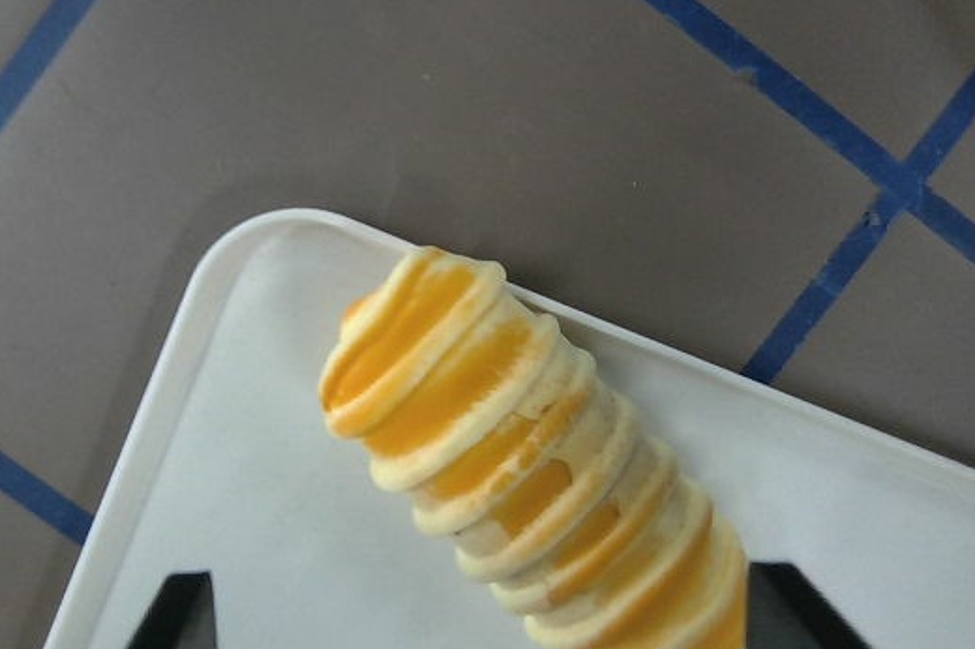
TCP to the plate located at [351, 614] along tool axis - 10.2 cm
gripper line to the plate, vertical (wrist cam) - 5.9 cm down
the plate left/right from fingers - 3.0 cm to the left
